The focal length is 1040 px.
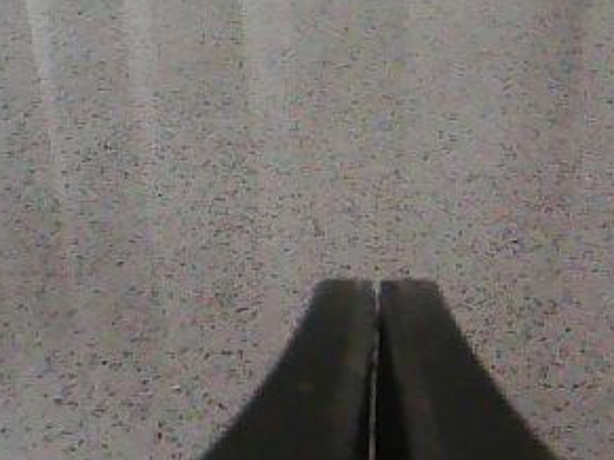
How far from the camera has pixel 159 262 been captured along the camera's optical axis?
487 millimetres

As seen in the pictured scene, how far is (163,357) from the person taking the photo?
17.29 inches

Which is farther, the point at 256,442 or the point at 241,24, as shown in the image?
the point at 241,24

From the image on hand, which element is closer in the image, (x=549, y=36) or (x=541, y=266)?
(x=541, y=266)

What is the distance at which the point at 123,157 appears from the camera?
0.558 m

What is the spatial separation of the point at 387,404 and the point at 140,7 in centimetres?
64.0

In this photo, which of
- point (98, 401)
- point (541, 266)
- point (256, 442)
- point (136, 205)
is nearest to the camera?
point (256, 442)

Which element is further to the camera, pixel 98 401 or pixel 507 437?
pixel 98 401

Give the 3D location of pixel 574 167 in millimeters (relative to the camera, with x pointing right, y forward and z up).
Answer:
(138, 527, 31)

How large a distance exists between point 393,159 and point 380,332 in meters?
0.446

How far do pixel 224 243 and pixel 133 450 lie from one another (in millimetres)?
121

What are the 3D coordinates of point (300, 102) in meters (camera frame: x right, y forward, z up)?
(-0.004, 0.592, 0.073)

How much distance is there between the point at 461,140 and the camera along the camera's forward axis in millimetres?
552

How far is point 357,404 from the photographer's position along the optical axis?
0.089m

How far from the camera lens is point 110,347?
446 mm

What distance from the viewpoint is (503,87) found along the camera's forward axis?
0.594m

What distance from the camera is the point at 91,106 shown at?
23.60 inches

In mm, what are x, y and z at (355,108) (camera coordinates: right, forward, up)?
(27, 585, 68)

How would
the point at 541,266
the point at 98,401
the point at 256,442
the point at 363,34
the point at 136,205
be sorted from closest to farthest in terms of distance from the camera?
the point at 256,442
the point at 98,401
the point at 541,266
the point at 136,205
the point at 363,34

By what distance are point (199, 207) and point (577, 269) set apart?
0.603 ft

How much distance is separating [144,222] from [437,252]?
0.142m

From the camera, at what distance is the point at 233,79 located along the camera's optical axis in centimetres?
61.8

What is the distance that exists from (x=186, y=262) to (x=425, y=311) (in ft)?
1.266
